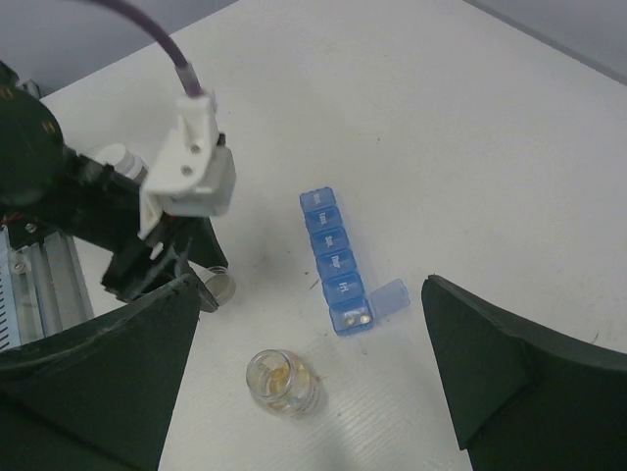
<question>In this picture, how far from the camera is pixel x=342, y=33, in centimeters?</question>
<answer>Looks like 64 cm.</answer>
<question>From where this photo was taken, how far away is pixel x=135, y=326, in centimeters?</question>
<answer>Its depth is about 10 cm.</answer>
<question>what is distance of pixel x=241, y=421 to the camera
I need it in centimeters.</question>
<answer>35 cm.</answer>
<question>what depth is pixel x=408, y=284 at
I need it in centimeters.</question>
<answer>I'd say 40 cm.</answer>
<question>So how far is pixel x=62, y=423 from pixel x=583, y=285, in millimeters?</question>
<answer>My estimate is 426 mm.</answer>
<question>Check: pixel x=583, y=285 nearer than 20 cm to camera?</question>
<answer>No.</answer>
